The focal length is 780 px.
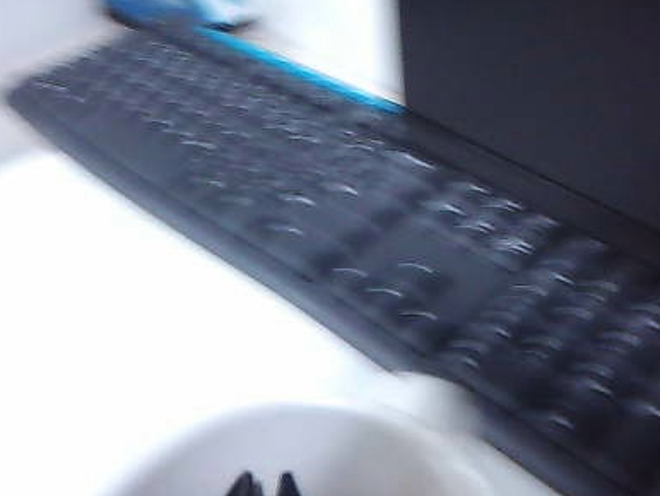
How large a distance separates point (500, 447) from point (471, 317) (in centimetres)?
4.9

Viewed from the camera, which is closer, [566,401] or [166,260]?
[566,401]

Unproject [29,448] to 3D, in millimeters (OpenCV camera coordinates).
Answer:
(-117, 78, 313)

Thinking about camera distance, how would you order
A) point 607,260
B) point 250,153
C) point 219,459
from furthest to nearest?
point 250,153
point 607,260
point 219,459

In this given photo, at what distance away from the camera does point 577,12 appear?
0.673 feet

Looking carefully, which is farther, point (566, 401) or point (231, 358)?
point (231, 358)

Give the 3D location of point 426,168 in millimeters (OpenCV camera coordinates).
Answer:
(47, -39, 375)

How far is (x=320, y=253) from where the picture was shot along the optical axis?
0.34m

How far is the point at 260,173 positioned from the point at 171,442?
238 millimetres

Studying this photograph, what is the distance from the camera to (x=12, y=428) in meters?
0.32

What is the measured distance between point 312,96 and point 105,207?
13.0 centimetres

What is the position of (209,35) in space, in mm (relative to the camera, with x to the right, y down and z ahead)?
(-82, -144, 518)

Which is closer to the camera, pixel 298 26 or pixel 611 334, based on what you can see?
pixel 611 334

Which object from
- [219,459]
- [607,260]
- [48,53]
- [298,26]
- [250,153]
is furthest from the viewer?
[48,53]

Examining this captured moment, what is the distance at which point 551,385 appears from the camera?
0.27m

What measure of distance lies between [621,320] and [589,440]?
55mm

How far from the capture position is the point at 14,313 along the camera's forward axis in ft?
1.21

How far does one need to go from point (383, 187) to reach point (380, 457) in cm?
22.0

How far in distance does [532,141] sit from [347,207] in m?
0.13

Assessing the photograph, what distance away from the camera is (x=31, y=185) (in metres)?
0.45

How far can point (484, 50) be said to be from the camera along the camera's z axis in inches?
9.50

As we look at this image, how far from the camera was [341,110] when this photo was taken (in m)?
0.43

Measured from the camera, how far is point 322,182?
376mm
